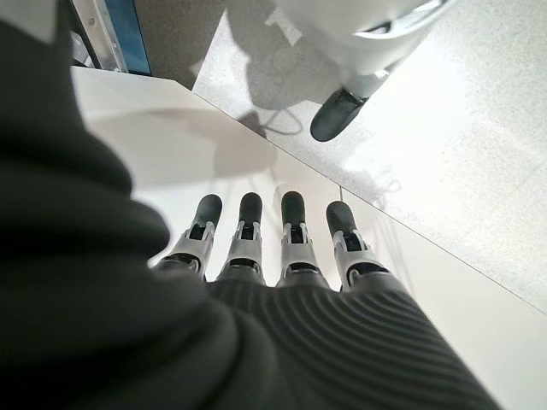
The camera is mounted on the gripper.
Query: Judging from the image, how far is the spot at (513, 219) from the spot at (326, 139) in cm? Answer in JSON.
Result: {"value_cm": 40.5}
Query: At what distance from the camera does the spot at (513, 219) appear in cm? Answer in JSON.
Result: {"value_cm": 50.2}
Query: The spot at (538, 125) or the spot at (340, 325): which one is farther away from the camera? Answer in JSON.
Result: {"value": "spot at (538, 125)"}
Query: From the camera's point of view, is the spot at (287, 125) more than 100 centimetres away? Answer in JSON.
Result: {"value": false}
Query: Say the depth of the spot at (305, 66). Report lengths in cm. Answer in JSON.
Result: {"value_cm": 50.3}
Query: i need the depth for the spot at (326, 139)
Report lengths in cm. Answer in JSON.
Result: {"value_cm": 53.5}
